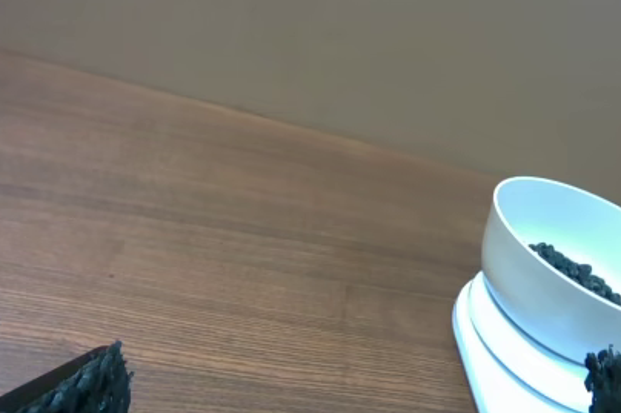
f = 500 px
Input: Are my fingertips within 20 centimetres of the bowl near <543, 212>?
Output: No
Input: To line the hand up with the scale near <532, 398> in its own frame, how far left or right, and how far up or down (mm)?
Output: 100 to the right, 175 down
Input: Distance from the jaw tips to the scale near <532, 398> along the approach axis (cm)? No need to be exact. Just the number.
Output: 15
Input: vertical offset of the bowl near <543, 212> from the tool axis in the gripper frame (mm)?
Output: 122 down
